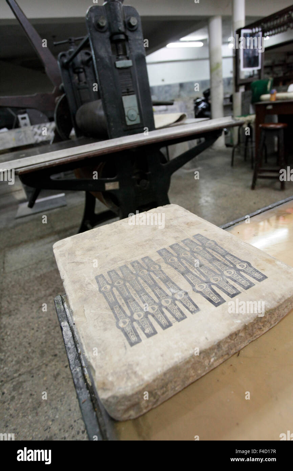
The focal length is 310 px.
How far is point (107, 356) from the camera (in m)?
1.055
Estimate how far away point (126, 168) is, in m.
1.945
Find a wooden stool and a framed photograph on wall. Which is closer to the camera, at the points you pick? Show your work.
Wooden stool: pixel (281, 153), depth ≈ 309.7 cm
Framed photograph on wall: pixel (250, 50), depth ≈ 459.2 cm
Compare the depths: 309.7 < 459.2
Answer: wooden stool
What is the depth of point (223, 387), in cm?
109.0
